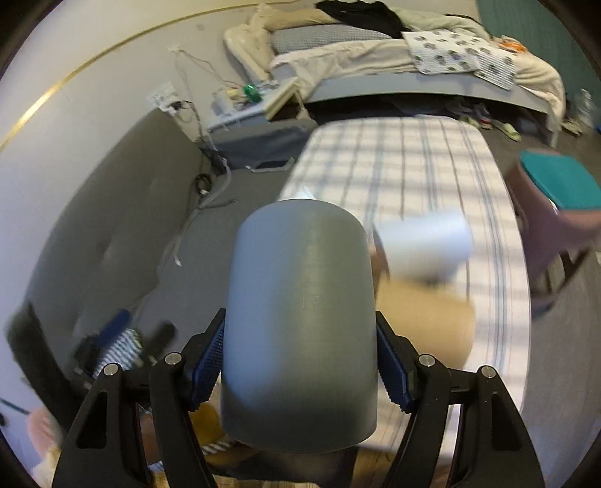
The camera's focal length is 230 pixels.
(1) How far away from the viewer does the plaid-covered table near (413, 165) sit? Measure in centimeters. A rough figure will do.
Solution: The plaid-covered table near (413, 165) appears at a camera distance of 34 cm.
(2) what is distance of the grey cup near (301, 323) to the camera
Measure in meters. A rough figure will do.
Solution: The grey cup near (301, 323) has a depth from the camera of 0.08 m.
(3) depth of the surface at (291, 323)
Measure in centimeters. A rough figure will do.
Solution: The distance from the camera to the surface at (291, 323) is 8 cm.
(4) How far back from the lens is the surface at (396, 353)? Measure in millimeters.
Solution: The camera is separated from the surface at (396, 353) by 80 mm.
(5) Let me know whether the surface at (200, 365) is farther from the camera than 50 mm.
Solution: Yes.
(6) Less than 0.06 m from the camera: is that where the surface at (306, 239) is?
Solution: No.
